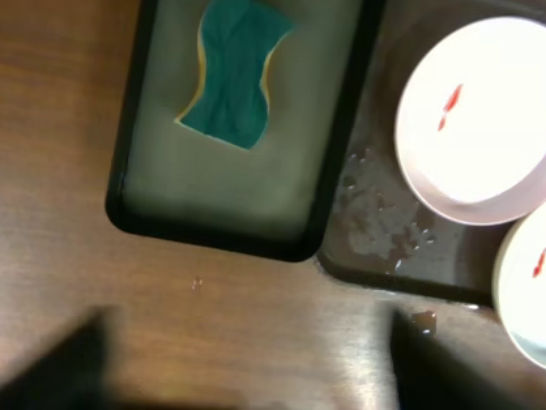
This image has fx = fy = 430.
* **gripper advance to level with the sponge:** 273 millimetres
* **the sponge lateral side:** left
